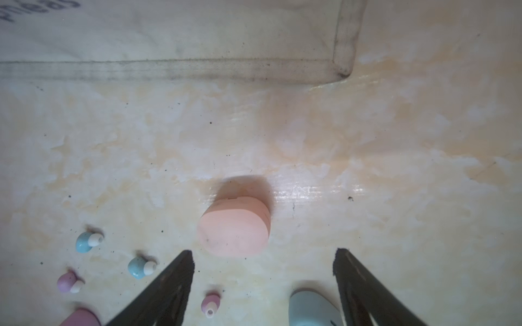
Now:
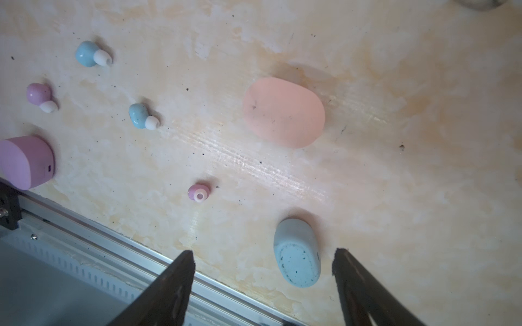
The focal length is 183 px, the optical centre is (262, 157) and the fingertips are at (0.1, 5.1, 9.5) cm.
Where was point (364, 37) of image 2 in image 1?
[265, 138]
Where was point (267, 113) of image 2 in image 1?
[219, 240]
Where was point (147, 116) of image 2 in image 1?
[144, 264]
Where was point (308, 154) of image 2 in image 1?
[278, 236]
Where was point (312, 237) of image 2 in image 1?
[321, 306]
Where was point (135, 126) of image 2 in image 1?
[137, 277]
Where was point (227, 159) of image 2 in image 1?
[218, 267]
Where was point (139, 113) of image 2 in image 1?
[136, 268]
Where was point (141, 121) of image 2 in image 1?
[139, 272]
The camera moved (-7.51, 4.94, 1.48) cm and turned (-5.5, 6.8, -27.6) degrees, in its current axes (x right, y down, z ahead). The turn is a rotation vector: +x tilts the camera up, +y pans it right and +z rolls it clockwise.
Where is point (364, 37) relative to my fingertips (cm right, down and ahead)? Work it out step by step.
In image 1: (265, 138)
Lens distortion: small
Corrected for the turn = (265, 138) rotated by (5.5, -6.8, 27.6) degrees = (257, 119)
Parallax in x = 257 − 364 = -107 px
Pixels from centre = 257 − 262 = -5 px
Depth = (focal length × move right − pixels from centre × move ahead) / parallax = (183 × (-7.51) − (-5) × 1.48) / (-107) = (-1374.33 − (-7.4)) / (-107) = -1366.93 / (-107) = 12.8 cm
Right of the camera ≈ 7.2 cm
Down from the camera ≈ -7.9 cm
Offset = (right, down, depth) − fingertips = (7.2, -7.9, 12.8) − (0.1, 5.1, 9.5) = (7.1, -13.0, 3.3) cm
Between the fingers? no
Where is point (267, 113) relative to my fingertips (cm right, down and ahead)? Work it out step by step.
In image 1: (219, 240)
Lens distortion: small
Corrected for the turn = (219, 240) rotated by (5.5, -6.8, 27.6) degrees = (167, 189)
Parallax in x = 167 − 267 = -100 px
Pixels from centre = 167 − 262 = -95 px
Depth = (focal length × move right − pixels from centre × move ahead) / parallax = (183 × (-7.51) − (-95) × 1.48) / (-100) = (-1374.33 − (-140.6)) / (-100) = -1233.73 / (-100) = 12.3 cm
Right of the camera ≈ 0.3 cm
Down from the camera ≈ -2.8 cm
Offset = (right, down, depth) − fingertips = (0.3, -2.8, 12.3) − (0.1, 5.1, 9.5) = (0.2, -7.9, 2.8) cm
Between the fingers? no
